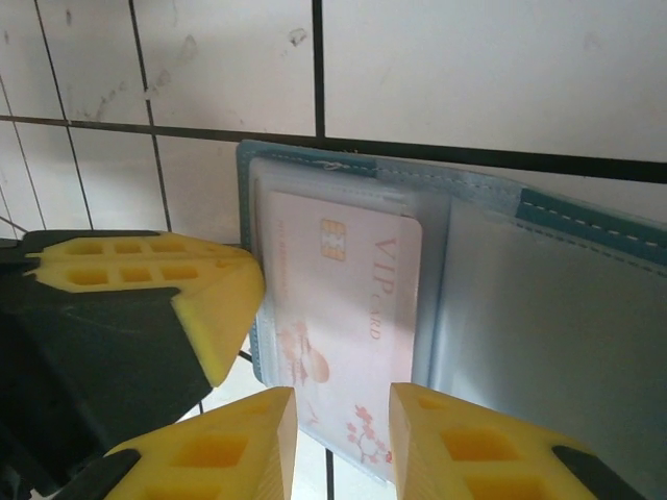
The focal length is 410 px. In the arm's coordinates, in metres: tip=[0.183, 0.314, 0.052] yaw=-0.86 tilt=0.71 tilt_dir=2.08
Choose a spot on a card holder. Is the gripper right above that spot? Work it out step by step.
Card holder: at (594, 223)
Spot straight below the gripper: (404, 355)
Error right in the picture ≈ 0.037 m
Error up in the picture ≈ 0.040 m
Picture right, in the arm's axes = (cos(yaw), sin(yaw)) = (cos(-0.86), sin(-0.86)) = (0.652, -0.758)
Picture up, in the arm's axes = (-sin(yaw), cos(yaw)) = (0.758, 0.652)
Move = error right · picture right + error up · picture up = 0.037 · (0.652, -0.758) + 0.040 · (0.758, 0.652) = (0.054, -0.002) m
New position = tip + move = (0.183, 0.314) + (0.054, -0.002) = (0.237, 0.312) m
Length of the move = √(0.054² + (-0.002)²) = 0.054 m
Lined up (within 0.02 m)? 0.054 ≥ 0.02, so no
